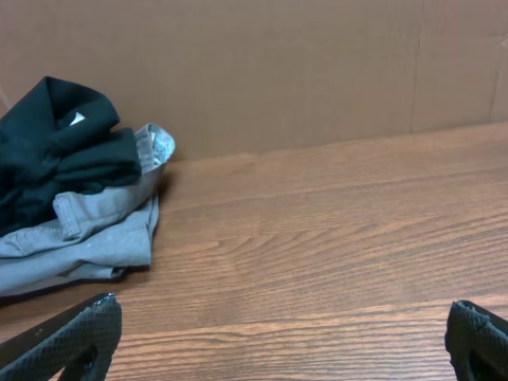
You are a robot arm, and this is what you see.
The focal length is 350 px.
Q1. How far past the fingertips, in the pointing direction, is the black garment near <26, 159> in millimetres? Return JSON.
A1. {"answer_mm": 251}

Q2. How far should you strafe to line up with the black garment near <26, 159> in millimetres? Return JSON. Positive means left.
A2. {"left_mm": 261}

